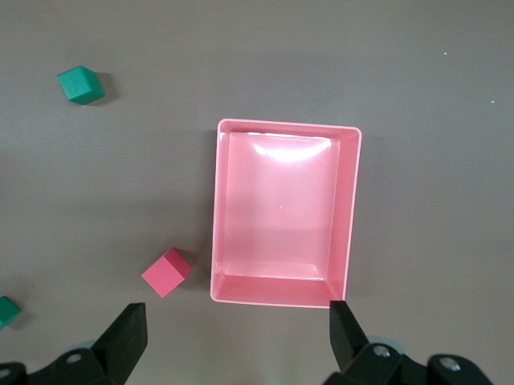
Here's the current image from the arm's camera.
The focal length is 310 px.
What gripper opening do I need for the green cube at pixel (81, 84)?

My estimate is 6.4 cm.

